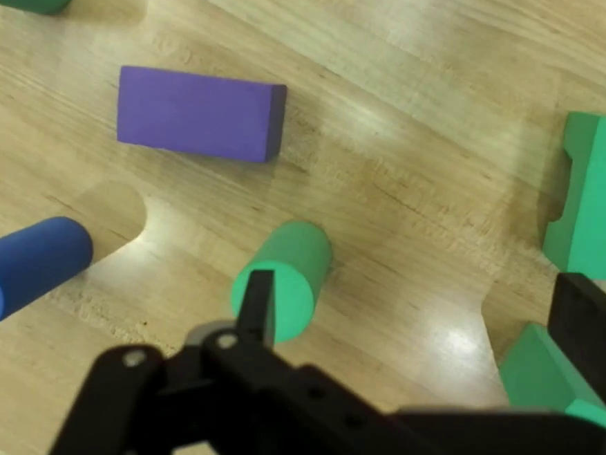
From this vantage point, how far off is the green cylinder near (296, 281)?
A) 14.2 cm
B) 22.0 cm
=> B
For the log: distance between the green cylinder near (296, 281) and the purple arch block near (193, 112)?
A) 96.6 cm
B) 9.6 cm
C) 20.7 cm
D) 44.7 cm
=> B
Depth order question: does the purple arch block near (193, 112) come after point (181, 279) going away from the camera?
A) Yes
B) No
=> B
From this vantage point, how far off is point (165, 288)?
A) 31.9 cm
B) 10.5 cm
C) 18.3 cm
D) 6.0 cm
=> A
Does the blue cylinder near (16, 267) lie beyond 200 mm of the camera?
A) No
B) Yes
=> B
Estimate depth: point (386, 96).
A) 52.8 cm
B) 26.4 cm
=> B
